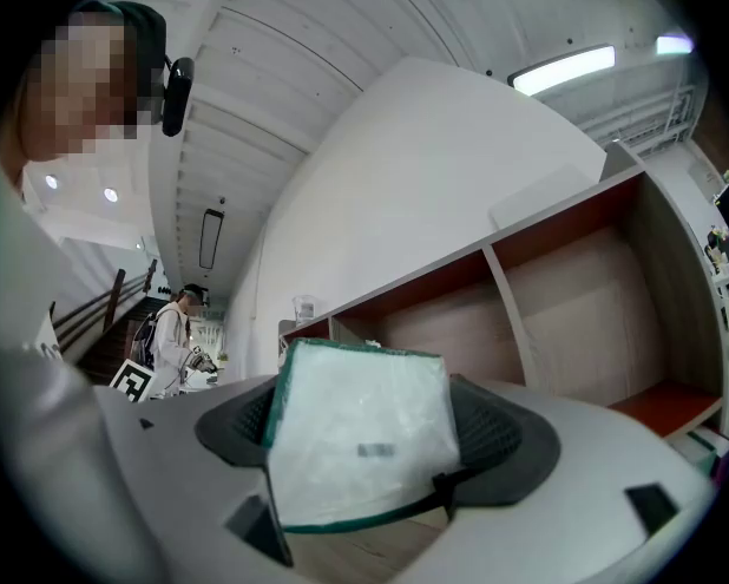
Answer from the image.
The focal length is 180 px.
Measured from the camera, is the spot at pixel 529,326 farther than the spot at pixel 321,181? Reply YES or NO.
NO
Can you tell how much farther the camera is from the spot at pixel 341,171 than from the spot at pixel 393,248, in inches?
approximately 12.4 inches
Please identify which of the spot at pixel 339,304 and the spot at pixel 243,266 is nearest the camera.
the spot at pixel 339,304
